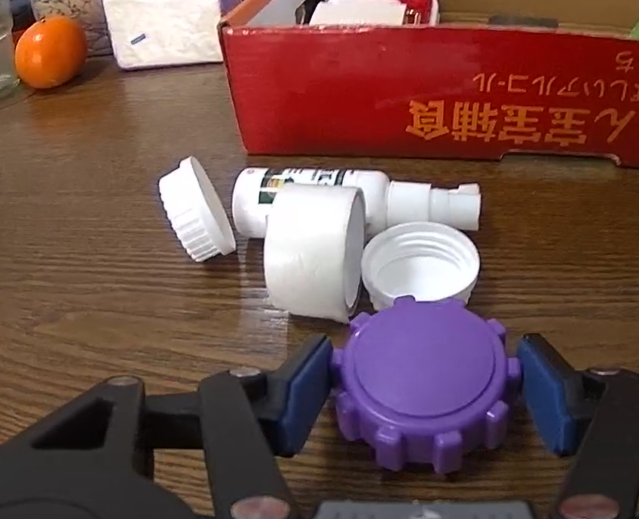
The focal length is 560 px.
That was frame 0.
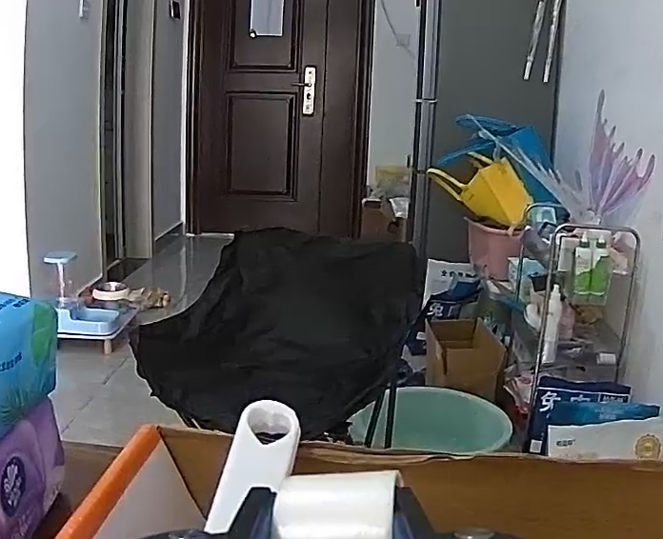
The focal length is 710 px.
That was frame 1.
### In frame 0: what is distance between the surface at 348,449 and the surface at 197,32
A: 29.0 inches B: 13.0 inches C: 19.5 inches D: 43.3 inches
B

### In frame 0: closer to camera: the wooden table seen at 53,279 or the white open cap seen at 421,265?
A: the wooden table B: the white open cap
B

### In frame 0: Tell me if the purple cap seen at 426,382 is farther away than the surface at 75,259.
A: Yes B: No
B

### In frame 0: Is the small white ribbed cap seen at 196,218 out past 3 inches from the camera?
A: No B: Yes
B

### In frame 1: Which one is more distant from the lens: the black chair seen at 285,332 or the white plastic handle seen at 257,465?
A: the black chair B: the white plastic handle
A

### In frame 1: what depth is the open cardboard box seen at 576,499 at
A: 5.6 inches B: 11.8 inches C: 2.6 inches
B

